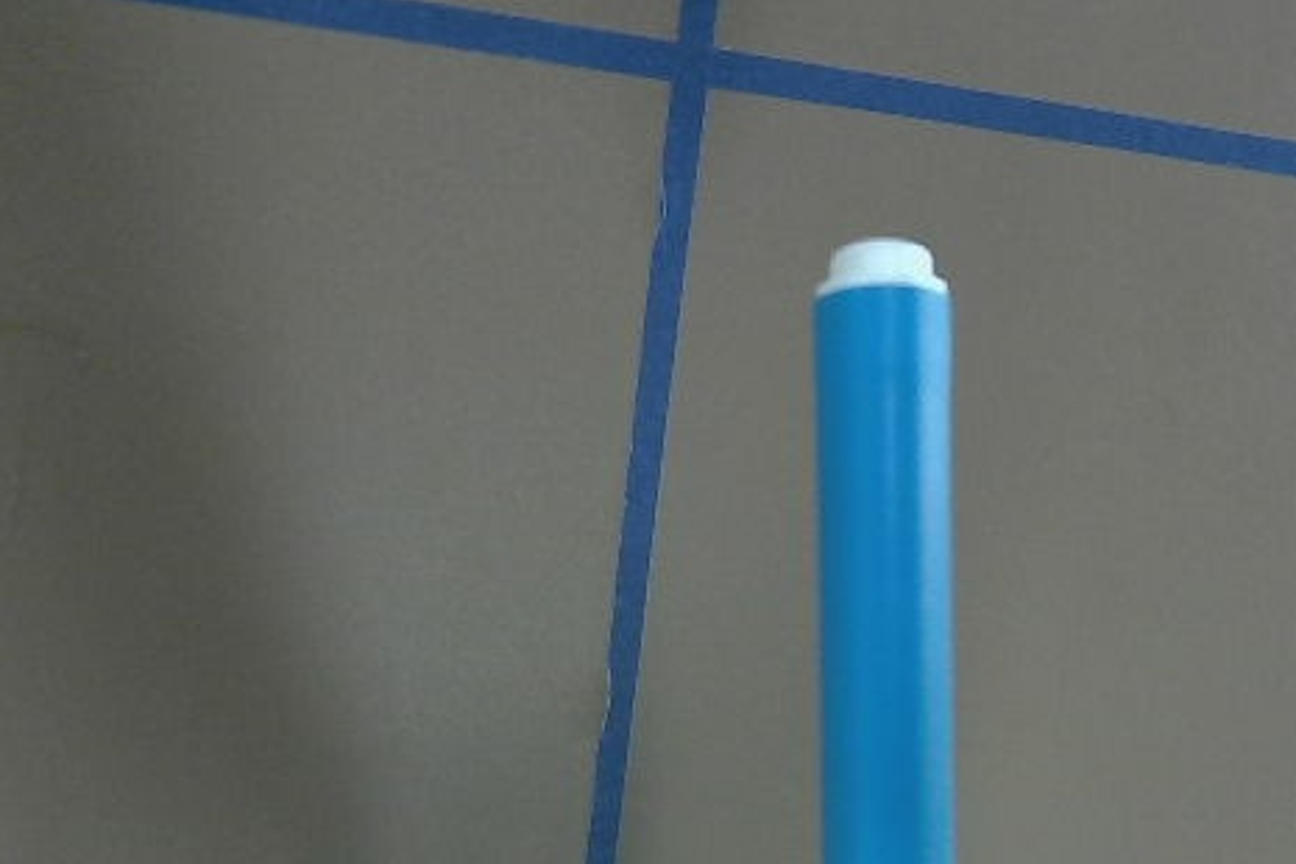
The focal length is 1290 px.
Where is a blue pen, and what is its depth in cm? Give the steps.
Location: (882, 299)
Edges: (823, 745), (952, 743)
Apparent size = sqrt((952 - 823)^2 + (745 - 743)^2) = 129 px
True size: about 1.4 cm
Distance from the camera = focal length * true size / apparent size = 1290 * 1.4 / 129 = 14.0 cm
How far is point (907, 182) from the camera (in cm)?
37.5
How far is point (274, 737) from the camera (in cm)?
39.3
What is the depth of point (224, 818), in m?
0.399
